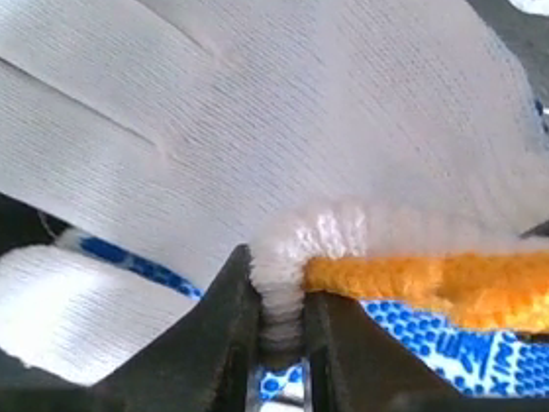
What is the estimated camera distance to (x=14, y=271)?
18.6 centimetres

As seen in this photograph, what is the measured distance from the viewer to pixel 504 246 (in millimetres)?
106

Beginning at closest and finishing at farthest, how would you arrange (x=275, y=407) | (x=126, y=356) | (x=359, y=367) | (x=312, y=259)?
1. (x=359, y=367)
2. (x=312, y=259)
3. (x=126, y=356)
4. (x=275, y=407)

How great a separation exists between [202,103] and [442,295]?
0.343 ft

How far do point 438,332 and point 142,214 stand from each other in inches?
3.78

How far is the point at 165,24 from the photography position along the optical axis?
19.1 cm

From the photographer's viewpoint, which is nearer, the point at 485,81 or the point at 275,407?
the point at 485,81

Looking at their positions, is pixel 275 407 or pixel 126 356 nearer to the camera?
pixel 126 356

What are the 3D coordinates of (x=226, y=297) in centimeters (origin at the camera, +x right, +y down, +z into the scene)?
(-0.7, 1.4, 11.6)

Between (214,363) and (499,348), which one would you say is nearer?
(214,363)

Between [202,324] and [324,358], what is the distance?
0.064ft

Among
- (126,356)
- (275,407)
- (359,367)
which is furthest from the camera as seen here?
(275,407)

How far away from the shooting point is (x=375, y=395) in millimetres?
80

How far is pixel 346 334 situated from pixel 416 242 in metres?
0.020

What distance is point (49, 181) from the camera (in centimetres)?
18.9

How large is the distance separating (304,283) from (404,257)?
0.054 ft

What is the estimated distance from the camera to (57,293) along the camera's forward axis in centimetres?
18.4

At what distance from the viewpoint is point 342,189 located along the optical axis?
188mm

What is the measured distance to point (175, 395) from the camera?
3.13 inches

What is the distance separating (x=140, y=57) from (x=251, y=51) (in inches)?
1.09

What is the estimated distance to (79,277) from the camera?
7.34 inches

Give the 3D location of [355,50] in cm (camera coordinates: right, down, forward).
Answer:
(2.0, -3.8, 18.8)

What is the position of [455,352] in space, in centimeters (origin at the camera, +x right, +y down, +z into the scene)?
(5.4, 4.4, 23.1)
